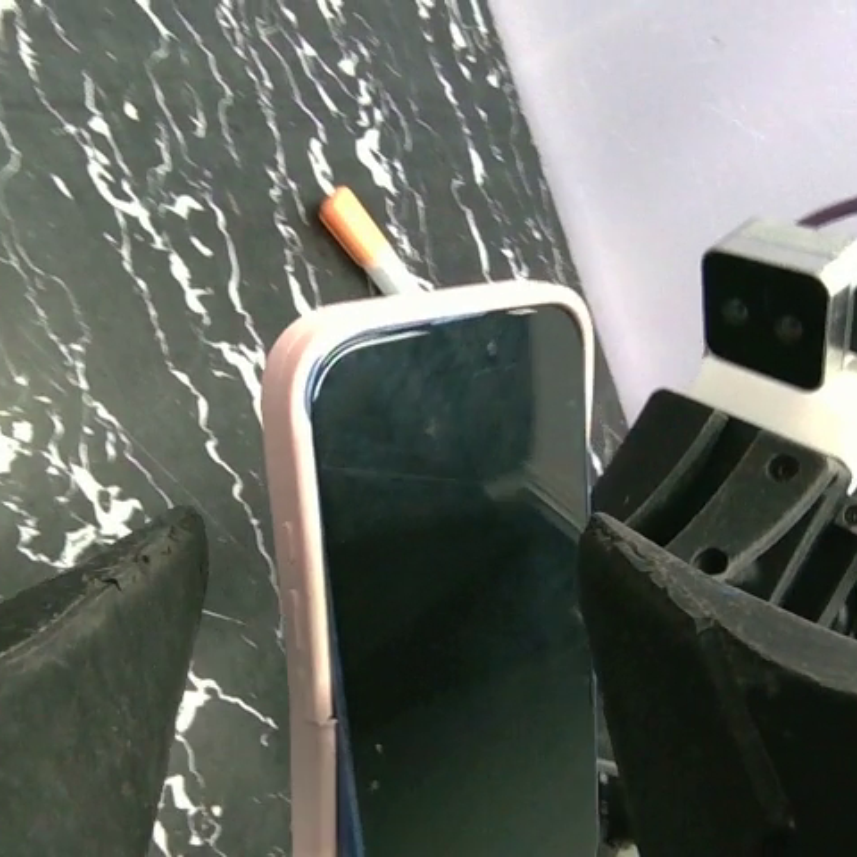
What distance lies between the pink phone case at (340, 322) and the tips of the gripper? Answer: ~1.8 in
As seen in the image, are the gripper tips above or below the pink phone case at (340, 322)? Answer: below
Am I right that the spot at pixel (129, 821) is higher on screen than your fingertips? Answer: no
